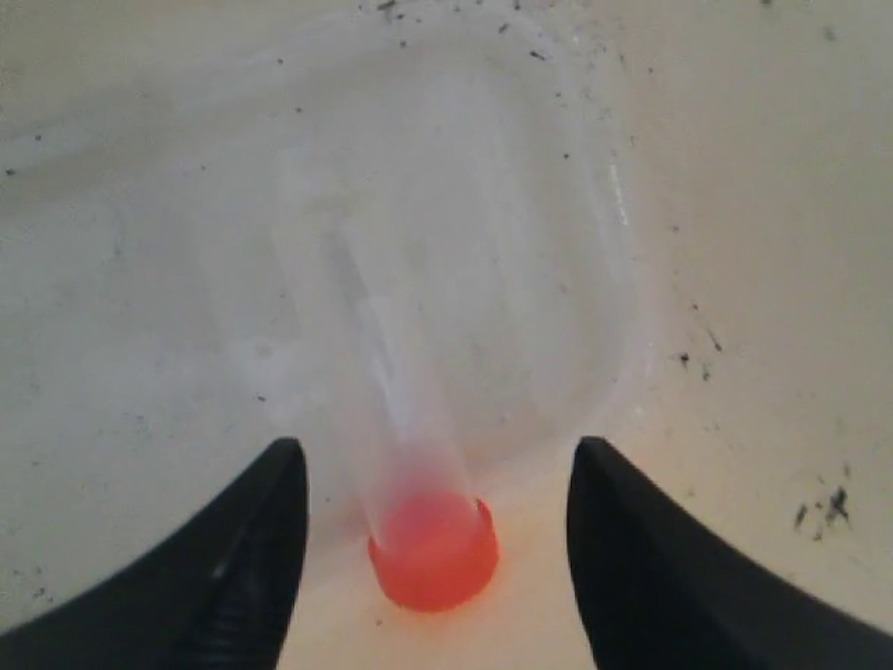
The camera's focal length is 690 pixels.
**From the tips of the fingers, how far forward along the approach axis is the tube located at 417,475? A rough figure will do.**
It's 6 cm.

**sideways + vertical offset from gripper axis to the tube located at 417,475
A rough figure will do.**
Go 1 cm left and 4 cm down.

